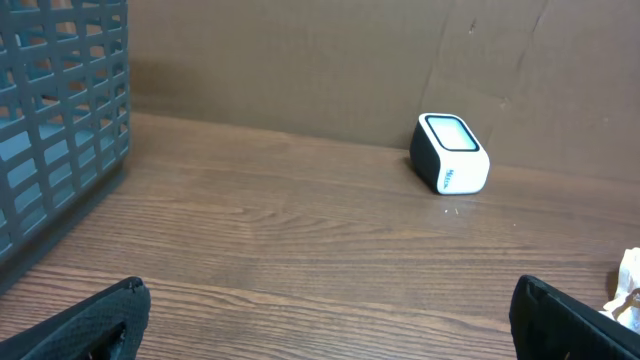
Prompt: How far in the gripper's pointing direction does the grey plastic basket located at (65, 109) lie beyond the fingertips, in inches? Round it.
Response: 8 in

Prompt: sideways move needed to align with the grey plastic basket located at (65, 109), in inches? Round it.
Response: 9 in to the left

